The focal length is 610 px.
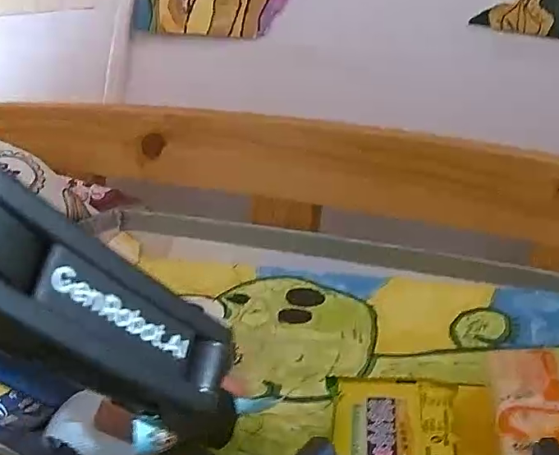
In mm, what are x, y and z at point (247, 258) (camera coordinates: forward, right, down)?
(407, -21, 20)

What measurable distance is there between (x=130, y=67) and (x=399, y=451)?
1.374ft

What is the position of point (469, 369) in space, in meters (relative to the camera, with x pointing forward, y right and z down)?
(0.292, 0.095, 0.071)

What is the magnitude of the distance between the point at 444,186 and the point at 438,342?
101 millimetres

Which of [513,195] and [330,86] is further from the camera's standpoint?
[330,86]

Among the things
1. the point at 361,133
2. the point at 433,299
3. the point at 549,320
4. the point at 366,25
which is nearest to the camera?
the point at 549,320

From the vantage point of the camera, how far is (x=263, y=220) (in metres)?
0.415

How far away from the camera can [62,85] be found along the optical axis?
549 millimetres

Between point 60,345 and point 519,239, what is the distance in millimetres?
313

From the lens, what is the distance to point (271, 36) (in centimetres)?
47.0

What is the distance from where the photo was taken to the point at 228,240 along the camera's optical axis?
0.417 meters

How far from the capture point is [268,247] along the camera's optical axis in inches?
16.06

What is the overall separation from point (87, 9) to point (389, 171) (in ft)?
1.121

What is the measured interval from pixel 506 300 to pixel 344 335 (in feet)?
0.335

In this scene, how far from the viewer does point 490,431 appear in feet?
0.703

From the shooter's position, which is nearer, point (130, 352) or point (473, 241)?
point (130, 352)

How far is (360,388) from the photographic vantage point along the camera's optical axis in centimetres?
25.4

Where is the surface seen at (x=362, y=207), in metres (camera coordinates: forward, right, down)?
(0.388, 0.052, -0.013)

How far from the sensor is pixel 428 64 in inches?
16.85

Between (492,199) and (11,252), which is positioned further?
(492,199)

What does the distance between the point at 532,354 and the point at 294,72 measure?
0.296 metres

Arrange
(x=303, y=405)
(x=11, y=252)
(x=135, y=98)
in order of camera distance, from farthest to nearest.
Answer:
1. (x=135, y=98)
2. (x=303, y=405)
3. (x=11, y=252)

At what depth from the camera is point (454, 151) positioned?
1.183ft
